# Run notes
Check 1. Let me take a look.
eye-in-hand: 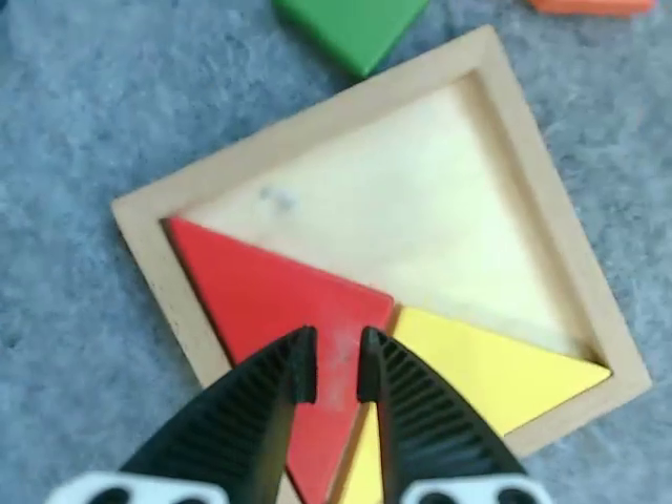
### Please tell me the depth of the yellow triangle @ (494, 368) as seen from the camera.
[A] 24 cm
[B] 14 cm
B

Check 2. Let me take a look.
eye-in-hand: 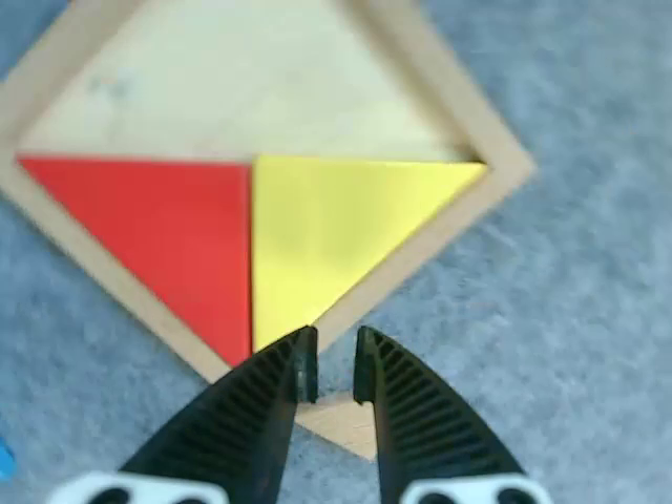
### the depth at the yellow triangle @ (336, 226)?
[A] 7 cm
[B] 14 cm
B

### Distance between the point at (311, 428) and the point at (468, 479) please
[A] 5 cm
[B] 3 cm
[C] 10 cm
C

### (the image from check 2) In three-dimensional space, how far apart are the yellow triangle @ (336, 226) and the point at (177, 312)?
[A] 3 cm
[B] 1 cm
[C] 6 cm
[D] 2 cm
C

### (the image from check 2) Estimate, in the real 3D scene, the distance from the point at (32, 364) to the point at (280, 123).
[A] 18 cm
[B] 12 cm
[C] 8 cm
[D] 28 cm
B

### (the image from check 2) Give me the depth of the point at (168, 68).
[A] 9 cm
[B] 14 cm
B

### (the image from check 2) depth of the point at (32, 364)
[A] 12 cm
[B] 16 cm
B

